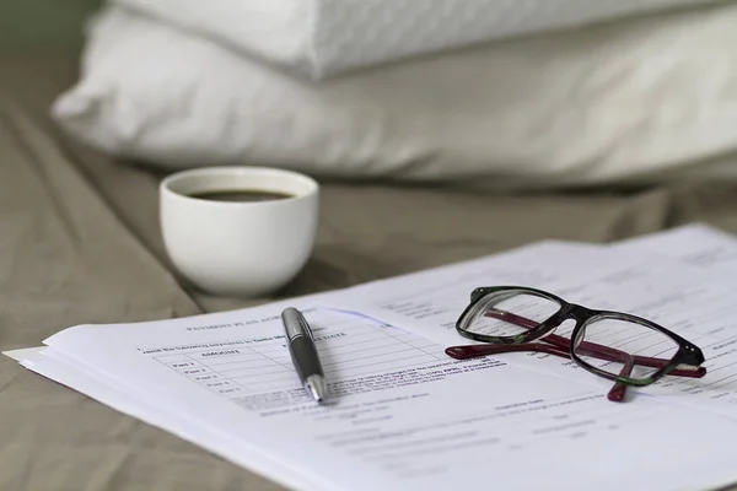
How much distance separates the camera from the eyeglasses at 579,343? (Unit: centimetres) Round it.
Seen from the camera, the eyeglasses at 579,343 lies at a depth of 80 cm.
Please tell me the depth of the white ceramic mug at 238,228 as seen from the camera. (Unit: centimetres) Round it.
In this image, the depth of the white ceramic mug at 238,228 is roughly 89 cm.
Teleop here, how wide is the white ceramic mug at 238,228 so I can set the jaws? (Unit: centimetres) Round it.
The white ceramic mug at 238,228 has a width of 9 cm.
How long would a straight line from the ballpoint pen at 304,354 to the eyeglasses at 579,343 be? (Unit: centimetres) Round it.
In the real scene, the ballpoint pen at 304,354 and the eyeglasses at 579,343 are separated by 15 cm, point to point.
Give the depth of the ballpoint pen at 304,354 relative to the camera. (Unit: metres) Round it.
The distance from the camera to the ballpoint pen at 304,354 is 0.76 m.
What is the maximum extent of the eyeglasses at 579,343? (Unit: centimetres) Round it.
At its longest, the eyeglasses at 579,343 measures roughly 14 cm.
